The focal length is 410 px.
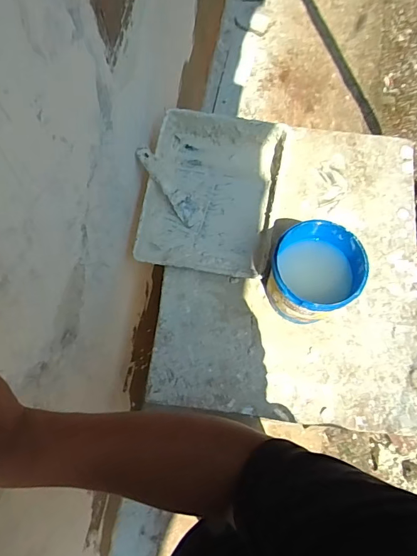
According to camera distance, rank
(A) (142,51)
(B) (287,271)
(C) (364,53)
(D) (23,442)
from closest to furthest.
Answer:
1. (D) (23,442)
2. (B) (287,271)
3. (A) (142,51)
4. (C) (364,53)

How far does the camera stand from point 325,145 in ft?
3.27

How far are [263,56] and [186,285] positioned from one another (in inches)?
55.24

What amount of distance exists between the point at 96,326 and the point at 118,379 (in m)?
0.24

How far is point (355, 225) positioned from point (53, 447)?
81.6cm

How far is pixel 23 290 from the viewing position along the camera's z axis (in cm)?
50.6

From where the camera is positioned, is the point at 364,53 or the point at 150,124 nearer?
the point at 150,124

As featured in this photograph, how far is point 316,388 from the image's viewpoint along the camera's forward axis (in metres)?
0.79

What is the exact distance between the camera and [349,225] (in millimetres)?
929

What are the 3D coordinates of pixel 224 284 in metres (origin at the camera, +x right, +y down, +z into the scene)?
(0.033, 0.015, 0.860)

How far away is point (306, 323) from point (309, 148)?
1.448ft

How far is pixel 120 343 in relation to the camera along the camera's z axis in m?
0.94

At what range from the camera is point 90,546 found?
94.0 centimetres

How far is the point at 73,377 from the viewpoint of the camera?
27.40 inches

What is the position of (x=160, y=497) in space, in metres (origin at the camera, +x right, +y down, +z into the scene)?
(-0.038, 0.174, 0.317)

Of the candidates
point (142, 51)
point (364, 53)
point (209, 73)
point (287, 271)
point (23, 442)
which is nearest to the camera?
point (23, 442)

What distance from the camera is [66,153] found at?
57.5cm

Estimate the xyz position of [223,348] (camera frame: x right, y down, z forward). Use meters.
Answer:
(0.030, 0.144, 0.819)

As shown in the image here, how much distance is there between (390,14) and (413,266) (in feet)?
5.84

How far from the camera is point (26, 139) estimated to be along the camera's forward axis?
475 millimetres

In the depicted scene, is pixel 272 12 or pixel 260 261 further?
pixel 272 12

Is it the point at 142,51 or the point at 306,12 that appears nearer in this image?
the point at 142,51

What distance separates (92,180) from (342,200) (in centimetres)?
56.3
